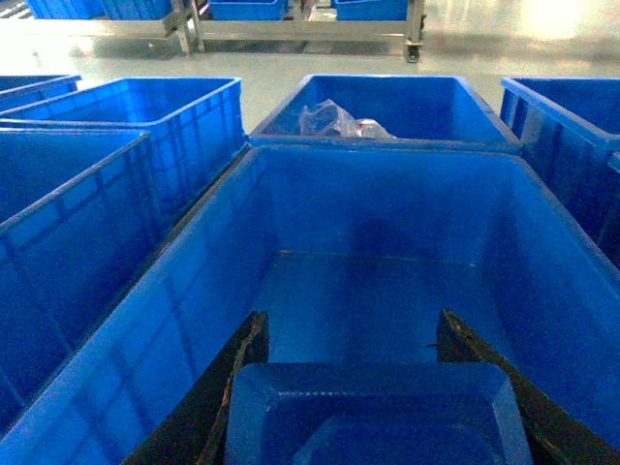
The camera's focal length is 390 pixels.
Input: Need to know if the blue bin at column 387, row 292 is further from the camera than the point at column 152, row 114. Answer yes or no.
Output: No
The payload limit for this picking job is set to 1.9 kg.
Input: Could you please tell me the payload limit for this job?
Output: 1.9 kg
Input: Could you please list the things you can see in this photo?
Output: Bins, clear plastic packaging, gripper fingers, a metal frame
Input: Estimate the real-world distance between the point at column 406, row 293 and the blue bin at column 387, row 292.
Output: 2.3 centimetres
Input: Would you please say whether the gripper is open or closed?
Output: The gripper is open, with a gap between its two fingers.
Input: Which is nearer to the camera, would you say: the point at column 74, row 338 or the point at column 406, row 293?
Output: The point at column 74, row 338
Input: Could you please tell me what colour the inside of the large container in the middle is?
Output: The inside of the large container is dark blue.
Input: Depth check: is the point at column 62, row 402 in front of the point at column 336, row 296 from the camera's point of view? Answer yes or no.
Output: Yes
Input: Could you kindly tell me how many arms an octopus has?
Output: An octopus has eight arms.
